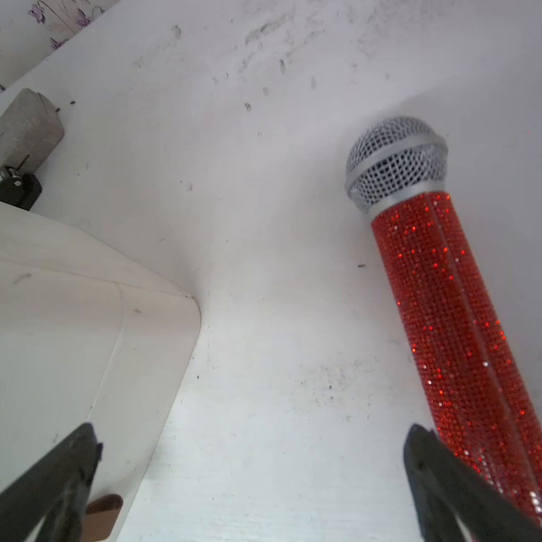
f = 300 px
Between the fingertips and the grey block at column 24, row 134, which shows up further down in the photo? the fingertips
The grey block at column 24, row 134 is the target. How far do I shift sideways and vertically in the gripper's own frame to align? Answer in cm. left: 24.3 centimeters; up: 6.3 centimeters
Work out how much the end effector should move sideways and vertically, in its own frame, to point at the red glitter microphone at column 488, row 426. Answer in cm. right: 10.0 centimeters; down: 2.3 centimeters
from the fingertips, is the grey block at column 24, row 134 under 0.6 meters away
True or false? true
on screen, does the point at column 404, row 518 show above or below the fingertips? below
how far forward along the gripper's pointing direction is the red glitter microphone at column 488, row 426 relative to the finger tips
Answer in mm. 24 millimeters
